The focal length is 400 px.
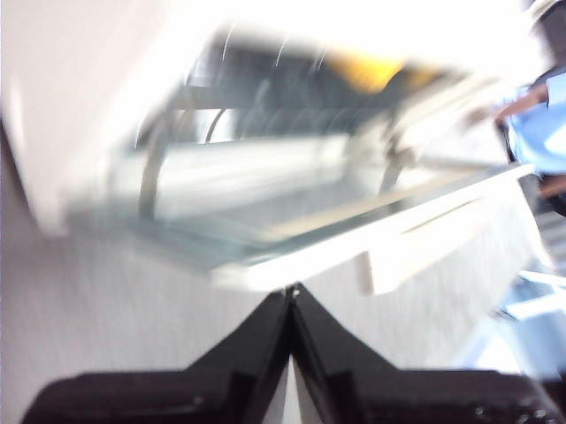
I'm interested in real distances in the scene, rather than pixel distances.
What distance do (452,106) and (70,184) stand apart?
11.56 inches

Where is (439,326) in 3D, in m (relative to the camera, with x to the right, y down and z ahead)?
(0.186, 0.142, 0.501)

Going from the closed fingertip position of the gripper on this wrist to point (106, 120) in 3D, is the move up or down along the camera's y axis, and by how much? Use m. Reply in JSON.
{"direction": "up", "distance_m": 0.065}

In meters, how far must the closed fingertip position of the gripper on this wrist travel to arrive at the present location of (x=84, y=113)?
0.115

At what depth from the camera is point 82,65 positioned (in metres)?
0.152

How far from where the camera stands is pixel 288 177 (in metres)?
0.403

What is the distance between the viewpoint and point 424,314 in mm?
488

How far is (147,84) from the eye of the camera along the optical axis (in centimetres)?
13.5

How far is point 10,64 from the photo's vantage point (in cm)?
19.2

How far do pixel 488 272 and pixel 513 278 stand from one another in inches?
3.44

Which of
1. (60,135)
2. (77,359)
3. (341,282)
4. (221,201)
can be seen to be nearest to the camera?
(60,135)

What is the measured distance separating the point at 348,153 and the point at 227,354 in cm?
39.9

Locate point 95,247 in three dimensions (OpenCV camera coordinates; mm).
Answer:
(-131, 24, 271)

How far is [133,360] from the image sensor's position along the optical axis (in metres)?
0.264

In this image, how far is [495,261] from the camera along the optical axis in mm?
670

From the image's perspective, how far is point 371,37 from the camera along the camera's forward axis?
171 millimetres

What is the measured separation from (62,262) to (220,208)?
12.5 cm

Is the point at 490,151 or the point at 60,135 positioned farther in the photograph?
the point at 490,151

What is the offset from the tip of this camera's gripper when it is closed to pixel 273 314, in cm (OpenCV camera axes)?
(-0.5, -0.3, -2.0)

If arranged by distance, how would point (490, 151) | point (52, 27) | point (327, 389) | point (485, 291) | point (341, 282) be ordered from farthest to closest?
point (490, 151) → point (485, 291) → point (341, 282) → point (52, 27) → point (327, 389)

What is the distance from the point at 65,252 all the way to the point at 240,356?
8.65 inches

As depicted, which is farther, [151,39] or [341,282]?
[341,282]

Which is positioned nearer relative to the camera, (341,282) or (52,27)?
(52,27)

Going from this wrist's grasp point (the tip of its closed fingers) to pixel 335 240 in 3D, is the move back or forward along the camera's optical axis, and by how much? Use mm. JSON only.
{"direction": "forward", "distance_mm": 46}

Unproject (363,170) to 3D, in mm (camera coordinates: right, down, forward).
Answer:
(88, -50, 476)

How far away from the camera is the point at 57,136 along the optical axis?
0.603ft

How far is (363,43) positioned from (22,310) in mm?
235
